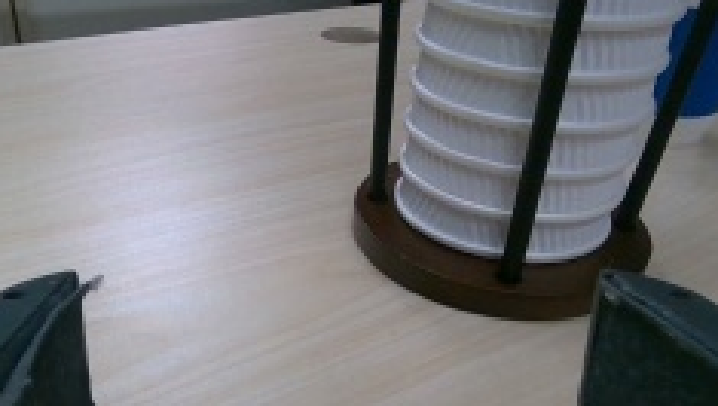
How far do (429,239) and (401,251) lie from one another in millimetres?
13

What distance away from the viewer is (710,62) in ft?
1.116

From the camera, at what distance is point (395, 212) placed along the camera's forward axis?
0.254m

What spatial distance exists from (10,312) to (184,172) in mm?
223

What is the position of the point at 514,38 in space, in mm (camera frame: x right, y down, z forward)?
(43, -46, 199)

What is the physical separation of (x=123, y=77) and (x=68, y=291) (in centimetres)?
34.9

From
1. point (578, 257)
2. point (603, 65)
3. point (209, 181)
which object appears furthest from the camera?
point (209, 181)

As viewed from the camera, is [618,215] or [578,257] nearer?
[578,257]

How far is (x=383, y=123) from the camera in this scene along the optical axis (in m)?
0.248

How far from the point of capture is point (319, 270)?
23.5 cm

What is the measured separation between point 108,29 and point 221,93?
136.2 centimetres

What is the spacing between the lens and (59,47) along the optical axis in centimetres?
45.7

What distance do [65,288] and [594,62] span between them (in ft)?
0.529

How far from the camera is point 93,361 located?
0.596 feet

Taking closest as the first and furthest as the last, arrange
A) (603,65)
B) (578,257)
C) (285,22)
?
(603,65), (578,257), (285,22)

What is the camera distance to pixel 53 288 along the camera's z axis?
0.085 m

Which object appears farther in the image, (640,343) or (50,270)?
(50,270)

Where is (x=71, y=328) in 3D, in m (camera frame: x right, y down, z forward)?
(-0.040, 0.017, 0.087)

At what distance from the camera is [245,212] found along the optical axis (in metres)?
0.268

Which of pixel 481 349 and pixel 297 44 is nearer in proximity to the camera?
pixel 481 349

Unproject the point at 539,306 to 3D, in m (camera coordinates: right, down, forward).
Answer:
(0.056, 0.033, 0.217)

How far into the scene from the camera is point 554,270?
0.747ft

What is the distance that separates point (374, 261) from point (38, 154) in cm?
17.5
